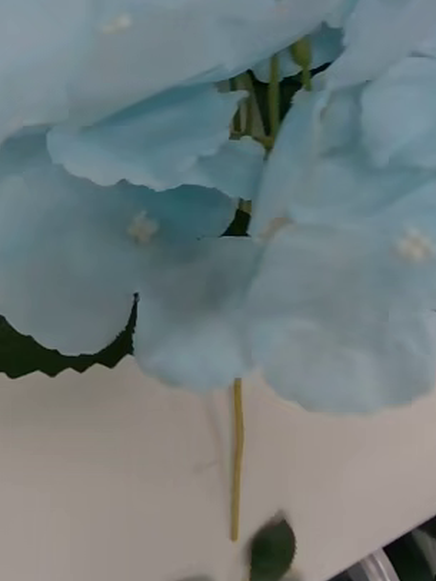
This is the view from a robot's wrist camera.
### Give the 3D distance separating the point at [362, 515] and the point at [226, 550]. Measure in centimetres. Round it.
Around 9 centimetres

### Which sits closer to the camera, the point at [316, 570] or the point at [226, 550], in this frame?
The point at [226, 550]

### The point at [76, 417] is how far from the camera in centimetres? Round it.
Around 21 centimetres

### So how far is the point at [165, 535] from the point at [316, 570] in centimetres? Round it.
Around 13 centimetres

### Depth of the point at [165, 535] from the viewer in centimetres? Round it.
Around 26 centimetres

